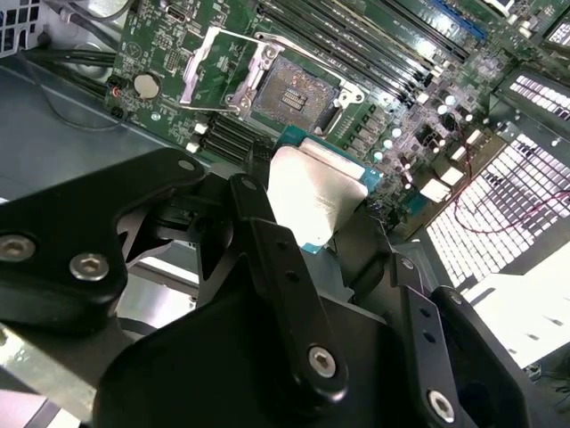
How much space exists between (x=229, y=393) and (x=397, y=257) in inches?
3.14

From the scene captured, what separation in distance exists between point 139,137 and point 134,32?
0.276 ft

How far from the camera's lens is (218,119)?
310 mm

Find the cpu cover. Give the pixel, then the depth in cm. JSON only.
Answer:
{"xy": [218, 66], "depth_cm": 28.7}

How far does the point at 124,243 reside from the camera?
8.5cm

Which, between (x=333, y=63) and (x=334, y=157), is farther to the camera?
(x=333, y=63)

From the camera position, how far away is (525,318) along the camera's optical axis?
495 millimetres

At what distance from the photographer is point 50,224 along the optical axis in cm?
6.4

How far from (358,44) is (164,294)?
314 millimetres

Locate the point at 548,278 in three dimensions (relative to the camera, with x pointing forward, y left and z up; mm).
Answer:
(206, -156, -39)

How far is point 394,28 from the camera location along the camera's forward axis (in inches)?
10.48

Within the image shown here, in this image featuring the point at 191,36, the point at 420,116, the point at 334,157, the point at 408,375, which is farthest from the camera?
the point at 420,116

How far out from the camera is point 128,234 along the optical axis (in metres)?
0.09

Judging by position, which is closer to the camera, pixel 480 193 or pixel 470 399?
pixel 470 399

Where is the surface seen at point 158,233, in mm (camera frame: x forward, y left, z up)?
(100, 36, -6)

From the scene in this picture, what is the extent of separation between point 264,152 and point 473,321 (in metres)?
0.09

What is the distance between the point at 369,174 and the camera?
14.4 centimetres

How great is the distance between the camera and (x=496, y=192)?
0.27 meters
